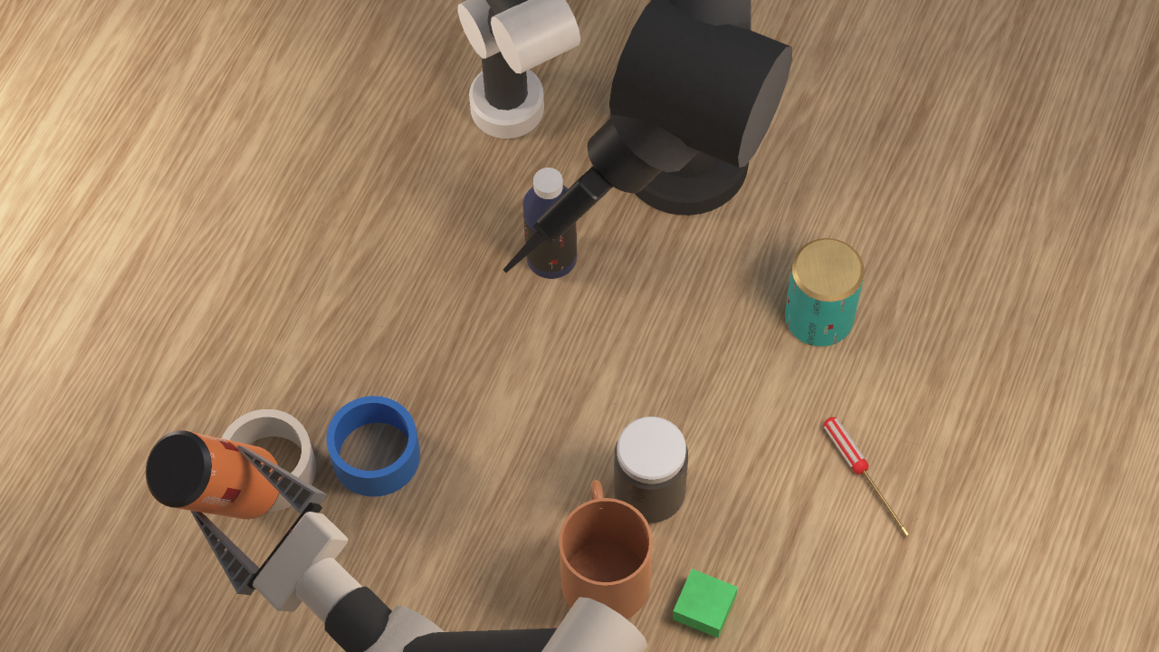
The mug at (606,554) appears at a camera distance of 2.17 m.
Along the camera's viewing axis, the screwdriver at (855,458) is 2.20 m out.
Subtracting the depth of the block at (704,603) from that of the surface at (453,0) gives 0.37 m.
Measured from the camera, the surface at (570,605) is 2.14 m away.
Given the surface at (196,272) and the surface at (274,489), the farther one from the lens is the surface at (196,272).
